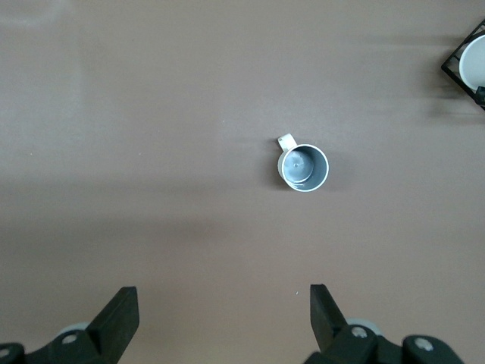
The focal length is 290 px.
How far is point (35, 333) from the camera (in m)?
0.652
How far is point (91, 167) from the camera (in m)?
0.609
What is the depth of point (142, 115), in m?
0.596
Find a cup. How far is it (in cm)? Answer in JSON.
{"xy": [301, 162], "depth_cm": 59.1}
